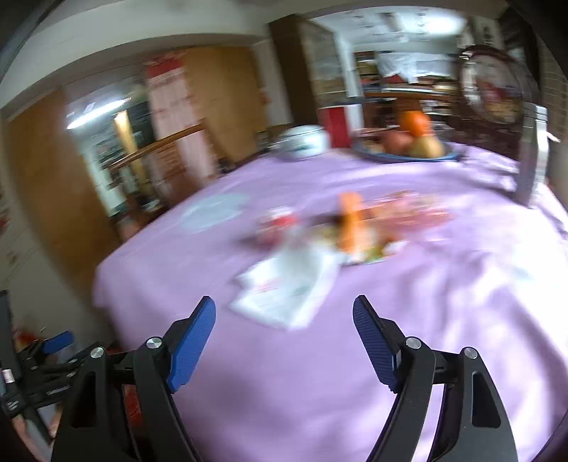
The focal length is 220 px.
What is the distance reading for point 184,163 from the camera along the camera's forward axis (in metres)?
0.92

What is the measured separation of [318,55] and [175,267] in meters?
2.91

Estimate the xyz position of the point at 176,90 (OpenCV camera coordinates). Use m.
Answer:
(-0.951, -1.331, 1.398)

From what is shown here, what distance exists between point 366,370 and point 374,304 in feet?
0.21

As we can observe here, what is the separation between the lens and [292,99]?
2.16 m

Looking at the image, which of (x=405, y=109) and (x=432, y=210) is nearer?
(x=432, y=210)

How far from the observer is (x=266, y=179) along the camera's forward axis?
1.649 ft

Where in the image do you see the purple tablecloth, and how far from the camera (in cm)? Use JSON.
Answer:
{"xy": [355, 373], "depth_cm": 13.8}

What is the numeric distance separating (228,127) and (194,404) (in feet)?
7.73

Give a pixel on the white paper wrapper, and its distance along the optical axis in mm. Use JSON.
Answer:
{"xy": [284, 291], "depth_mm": 218}

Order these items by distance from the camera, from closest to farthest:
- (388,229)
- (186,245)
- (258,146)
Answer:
1. (388,229)
2. (186,245)
3. (258,146)

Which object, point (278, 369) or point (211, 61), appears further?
point (211, 61)

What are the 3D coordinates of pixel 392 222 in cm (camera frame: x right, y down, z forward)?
(13.2, -2.4, 24.5)

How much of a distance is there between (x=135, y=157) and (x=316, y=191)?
80.6 cm

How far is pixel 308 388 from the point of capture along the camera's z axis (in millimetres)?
137

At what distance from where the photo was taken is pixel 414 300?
17.5 cm

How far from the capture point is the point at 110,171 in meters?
0.65

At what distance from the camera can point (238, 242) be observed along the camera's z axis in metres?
0.31

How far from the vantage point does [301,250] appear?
234 mm

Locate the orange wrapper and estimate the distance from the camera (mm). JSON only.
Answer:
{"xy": [350, 220], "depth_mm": 241}
